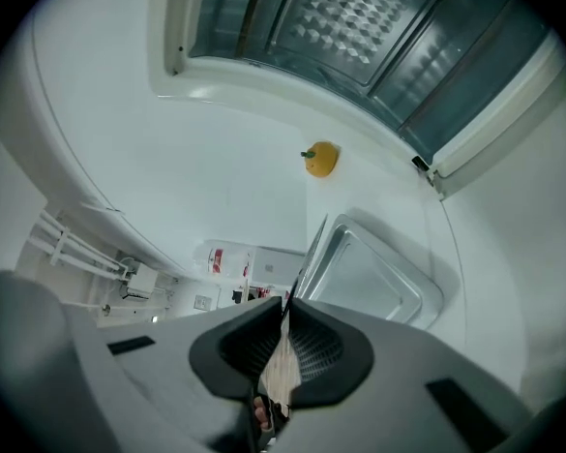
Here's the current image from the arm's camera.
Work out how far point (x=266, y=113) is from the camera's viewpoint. About 7.9 cm
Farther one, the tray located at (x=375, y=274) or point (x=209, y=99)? The tray located at (x=375, y=274)
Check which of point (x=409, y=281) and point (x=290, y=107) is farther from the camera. Point (x=409, y=281)
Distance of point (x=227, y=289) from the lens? About 496.1 cm
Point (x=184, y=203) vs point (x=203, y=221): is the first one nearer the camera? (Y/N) Y
